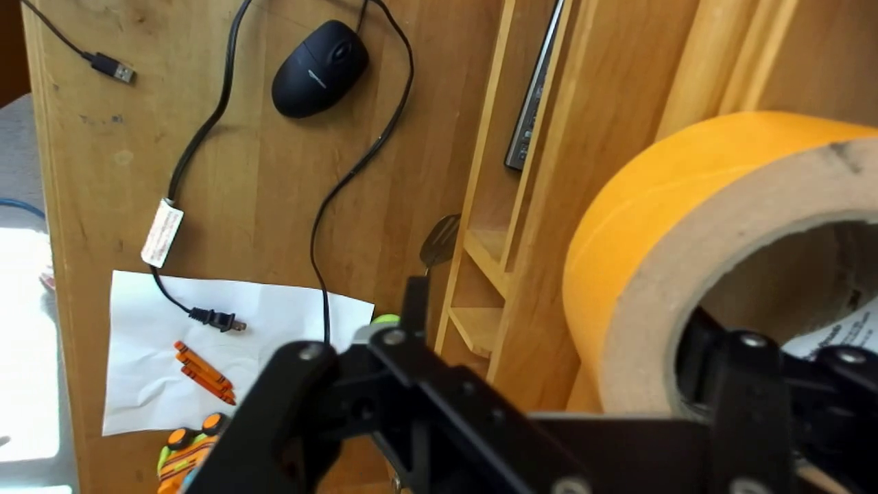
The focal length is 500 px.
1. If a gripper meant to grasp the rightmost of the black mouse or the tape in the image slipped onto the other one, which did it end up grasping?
the black mouse
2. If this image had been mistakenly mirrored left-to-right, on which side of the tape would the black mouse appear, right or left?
right
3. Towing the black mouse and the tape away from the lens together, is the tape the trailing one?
yes
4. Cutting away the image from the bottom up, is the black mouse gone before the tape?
no
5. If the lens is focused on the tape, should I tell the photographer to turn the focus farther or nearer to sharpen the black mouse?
farther
